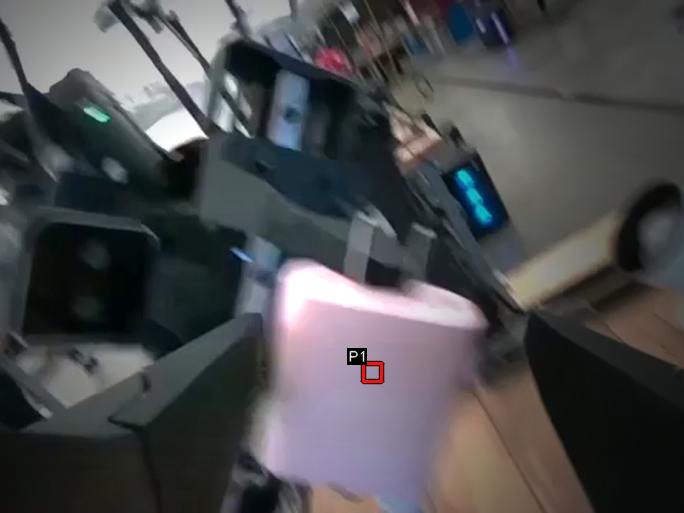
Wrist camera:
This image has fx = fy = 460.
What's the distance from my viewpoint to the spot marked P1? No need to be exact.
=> Estimated at 10 cm.
